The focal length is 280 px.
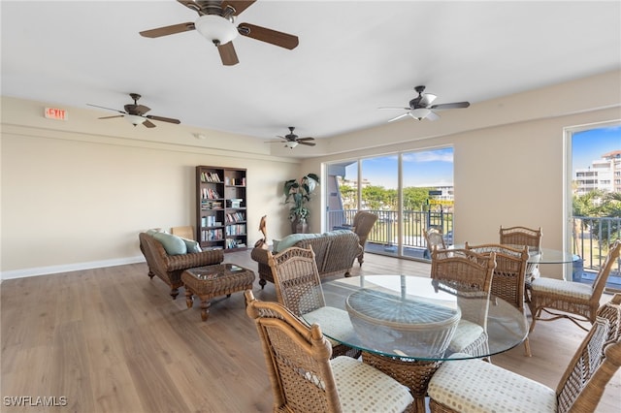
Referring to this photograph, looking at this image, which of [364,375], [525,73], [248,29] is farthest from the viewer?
[525,73]

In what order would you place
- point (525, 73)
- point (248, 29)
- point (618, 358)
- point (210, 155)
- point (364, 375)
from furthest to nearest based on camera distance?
1. point (210, 155)
2. point (525, 73)
3. point (248, 29)
4. point (364, 375)
5. point (618, 358)

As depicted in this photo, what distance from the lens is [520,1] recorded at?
228 centimetres

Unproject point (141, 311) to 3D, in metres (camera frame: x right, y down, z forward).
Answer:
(-1.99, 1.24, 3.27)

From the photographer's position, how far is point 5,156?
14.9 feet

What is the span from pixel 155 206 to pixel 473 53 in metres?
6.15

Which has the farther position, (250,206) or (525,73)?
(250,206)

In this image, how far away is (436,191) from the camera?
19.0 feet

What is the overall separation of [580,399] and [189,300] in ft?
11.2

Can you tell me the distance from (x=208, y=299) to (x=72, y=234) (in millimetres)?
3818

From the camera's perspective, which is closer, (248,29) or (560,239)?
(248,29)

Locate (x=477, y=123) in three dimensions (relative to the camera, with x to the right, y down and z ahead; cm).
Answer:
(289, -143, 479)

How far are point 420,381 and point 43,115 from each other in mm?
6422

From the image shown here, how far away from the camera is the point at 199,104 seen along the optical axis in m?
4.74

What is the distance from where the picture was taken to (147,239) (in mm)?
3826

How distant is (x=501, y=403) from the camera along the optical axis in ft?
3.72

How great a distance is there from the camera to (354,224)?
6023 mm

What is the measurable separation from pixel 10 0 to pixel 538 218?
261 inches

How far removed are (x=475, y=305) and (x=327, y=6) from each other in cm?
255

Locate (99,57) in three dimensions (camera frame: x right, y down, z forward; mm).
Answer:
(-2373, -1675, 3123)

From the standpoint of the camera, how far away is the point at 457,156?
207 inches

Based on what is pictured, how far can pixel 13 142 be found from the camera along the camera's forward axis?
4578 millimetres

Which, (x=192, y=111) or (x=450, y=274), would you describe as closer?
(x=450, y=274)
